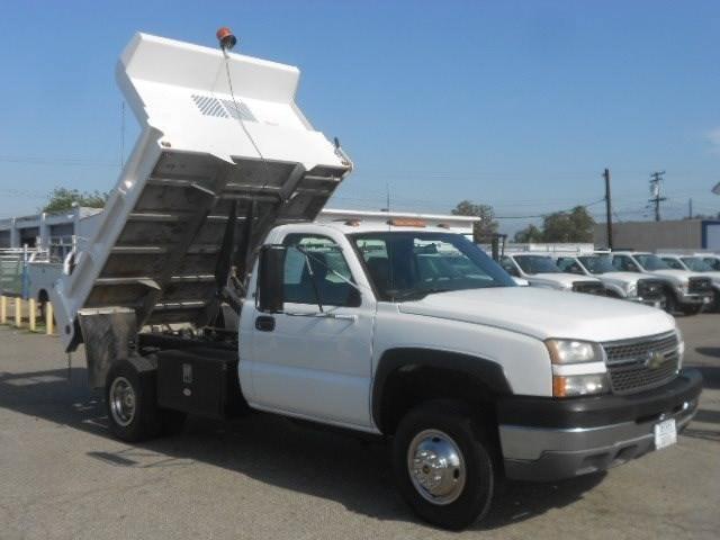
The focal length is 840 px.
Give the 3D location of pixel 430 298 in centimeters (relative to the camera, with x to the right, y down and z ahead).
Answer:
(48, 20, 575)

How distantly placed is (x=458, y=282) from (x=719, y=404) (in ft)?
15.6

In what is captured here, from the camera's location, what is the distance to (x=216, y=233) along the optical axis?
8.41 meters

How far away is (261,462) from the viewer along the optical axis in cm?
716

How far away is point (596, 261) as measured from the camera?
22.9m

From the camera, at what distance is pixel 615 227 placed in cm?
6662

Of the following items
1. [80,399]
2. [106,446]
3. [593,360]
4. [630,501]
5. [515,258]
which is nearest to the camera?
[593,360]

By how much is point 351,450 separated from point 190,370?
1609 mm

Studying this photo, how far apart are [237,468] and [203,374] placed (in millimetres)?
838

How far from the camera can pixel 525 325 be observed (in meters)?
5.08

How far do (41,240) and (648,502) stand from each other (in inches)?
1079

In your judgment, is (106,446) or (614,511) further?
(106,446)

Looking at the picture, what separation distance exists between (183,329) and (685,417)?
526 cm

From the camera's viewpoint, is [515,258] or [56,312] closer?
[56,312]

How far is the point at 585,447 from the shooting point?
4.92m

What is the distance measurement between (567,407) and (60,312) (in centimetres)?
575

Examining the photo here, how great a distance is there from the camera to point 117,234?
7715 mm

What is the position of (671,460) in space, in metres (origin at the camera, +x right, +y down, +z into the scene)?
(2.56, 1.57, 6.96)

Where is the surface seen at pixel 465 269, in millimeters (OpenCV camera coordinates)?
(808, -4, 6488)

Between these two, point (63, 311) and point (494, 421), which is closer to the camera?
point (494, 421)

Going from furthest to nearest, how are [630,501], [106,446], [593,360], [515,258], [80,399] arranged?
[515,258] → [80,399] → [106,446] → [630,501] → [593,360]

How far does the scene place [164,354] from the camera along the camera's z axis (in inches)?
299

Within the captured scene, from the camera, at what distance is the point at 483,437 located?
17.2 feet
